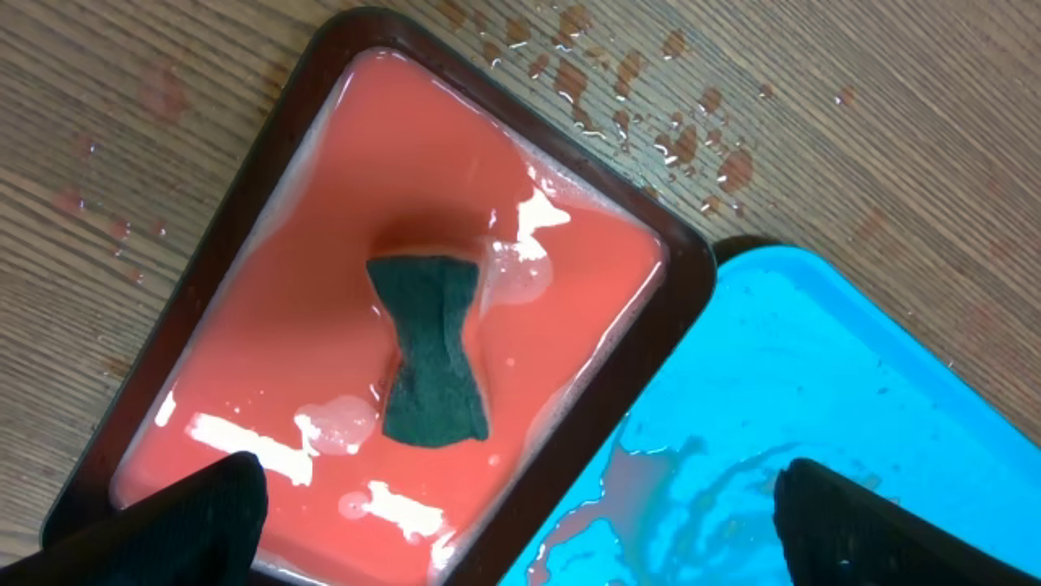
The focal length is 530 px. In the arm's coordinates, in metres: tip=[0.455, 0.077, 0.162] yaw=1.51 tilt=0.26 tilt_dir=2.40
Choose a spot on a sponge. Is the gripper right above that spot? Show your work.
Sponge: pixel (425, 285)
Spot straight below the gripper: (467, 293)
Error right in the picture ≈ -0.017 m
Error up in the picture ≈ 0.004 m
Picture right, in the arm's axes = (cos(yaw), sin(yaw)) = (cos(1.51), sin(1.51)) = (0.061, 0.998)
Picture up, in the arm's axes = (-sin(yaw), cos(yaw)) = (-0.998, 0.061)
Move = error right * picture right + error up * picture up = -0.017 * (0.061, 0.998) + 0.004 * (-0.998, 0.061) = (-0.005, -0.017) m
Goal = tip + move = (0.455, 0.077) + (-0.005, -0.017) = (0.450, 0.060) m
Distance to move = sqrt((-0.005)^2 + (-0.017)^2) = 0.018 m
Lined up (within 0.02 m)? 0.018 < 0.02, so yes
